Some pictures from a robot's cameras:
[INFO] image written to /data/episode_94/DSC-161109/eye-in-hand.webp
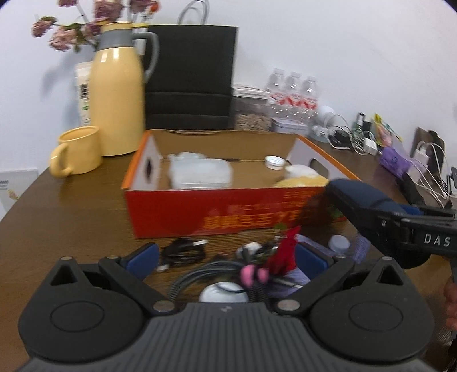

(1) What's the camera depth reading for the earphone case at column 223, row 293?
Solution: Roughly 17.7 cm.
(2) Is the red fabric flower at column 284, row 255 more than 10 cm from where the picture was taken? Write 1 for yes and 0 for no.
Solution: 1
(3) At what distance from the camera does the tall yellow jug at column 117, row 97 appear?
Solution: Roughly 37.9 cm.
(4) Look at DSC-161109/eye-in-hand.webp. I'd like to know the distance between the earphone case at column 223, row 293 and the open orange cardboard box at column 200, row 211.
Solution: Roughly 9.4 cm.
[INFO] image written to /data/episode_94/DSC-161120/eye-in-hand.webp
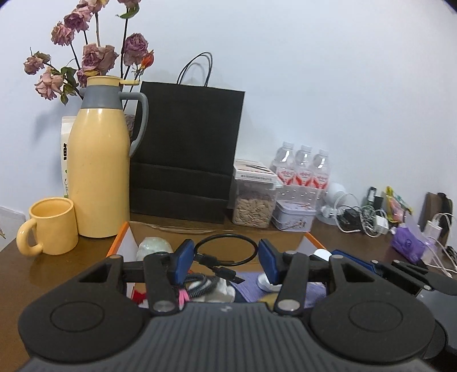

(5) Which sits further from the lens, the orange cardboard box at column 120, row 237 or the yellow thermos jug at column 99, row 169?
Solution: The yellow thermos jug.
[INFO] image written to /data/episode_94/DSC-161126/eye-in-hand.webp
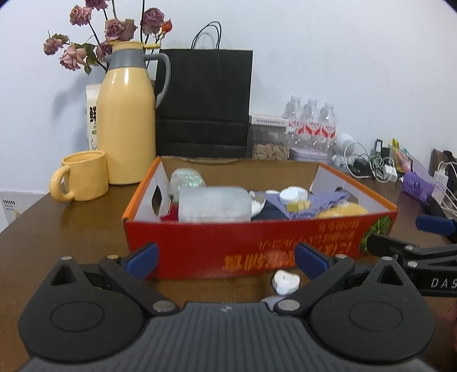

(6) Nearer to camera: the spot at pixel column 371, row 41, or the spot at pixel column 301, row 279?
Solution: The spot at pixel column 301, row 279.
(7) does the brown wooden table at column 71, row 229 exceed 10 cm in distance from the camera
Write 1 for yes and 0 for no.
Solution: 1
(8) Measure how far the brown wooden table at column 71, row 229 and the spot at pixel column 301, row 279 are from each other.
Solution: Roughly 31.3 cm.
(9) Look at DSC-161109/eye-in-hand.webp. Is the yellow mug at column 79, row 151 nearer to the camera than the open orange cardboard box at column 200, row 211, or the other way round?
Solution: The open orange cardboard box.
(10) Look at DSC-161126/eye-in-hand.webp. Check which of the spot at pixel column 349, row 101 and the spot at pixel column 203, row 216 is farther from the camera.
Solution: The spot at pixel column 349, row 101.
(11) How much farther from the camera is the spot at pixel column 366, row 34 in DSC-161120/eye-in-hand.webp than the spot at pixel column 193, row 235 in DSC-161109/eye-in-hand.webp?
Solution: 26.0 cm.
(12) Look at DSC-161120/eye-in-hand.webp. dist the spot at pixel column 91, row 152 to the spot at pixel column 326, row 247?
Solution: Roughly 55.7 cm.
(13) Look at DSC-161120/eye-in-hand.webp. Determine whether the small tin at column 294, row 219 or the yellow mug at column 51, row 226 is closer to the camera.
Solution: The yellow mug.
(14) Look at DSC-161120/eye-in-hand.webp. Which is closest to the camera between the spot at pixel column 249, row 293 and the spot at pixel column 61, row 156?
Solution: The spot at pixel column 249, row 293.
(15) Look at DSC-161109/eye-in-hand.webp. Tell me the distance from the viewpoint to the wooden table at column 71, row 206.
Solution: Roughly 27.8 cm.
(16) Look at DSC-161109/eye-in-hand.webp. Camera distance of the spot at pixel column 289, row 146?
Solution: Roughly 47.1 cm.
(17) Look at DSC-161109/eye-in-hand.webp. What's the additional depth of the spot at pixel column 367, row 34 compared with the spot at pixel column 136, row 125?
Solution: Roughly 9.6 cm.
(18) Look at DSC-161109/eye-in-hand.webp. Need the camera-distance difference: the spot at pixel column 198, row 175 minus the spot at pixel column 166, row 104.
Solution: Roughly -30.8 cm.
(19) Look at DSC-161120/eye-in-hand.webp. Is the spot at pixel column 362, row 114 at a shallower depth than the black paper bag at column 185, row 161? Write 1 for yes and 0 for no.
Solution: 0
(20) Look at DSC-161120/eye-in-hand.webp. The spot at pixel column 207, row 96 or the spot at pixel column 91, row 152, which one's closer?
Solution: The spot at pixel column 91, row 152.
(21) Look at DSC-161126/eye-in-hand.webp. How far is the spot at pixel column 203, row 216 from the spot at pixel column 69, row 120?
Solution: Roughly 72.7 cm.
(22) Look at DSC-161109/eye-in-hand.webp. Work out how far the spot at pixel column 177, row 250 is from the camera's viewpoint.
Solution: Roughly 21.8 cm.
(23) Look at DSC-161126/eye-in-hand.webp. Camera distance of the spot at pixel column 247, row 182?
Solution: Roughly 41.0 cm.
